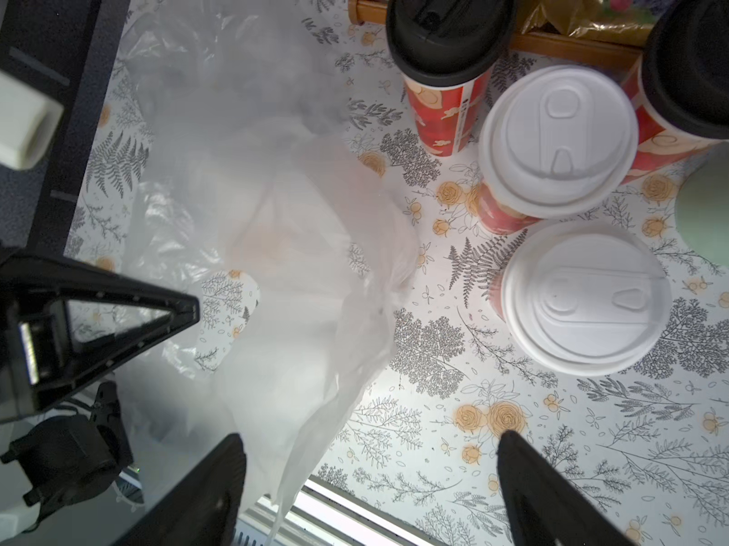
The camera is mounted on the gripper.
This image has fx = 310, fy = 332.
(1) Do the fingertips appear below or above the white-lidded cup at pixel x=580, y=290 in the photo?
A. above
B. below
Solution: B
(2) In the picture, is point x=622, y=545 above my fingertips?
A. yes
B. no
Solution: B
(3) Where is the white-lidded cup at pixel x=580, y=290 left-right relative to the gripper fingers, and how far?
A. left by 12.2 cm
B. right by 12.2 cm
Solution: B
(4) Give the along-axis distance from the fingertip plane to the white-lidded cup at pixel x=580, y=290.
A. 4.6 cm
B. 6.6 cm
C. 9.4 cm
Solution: C
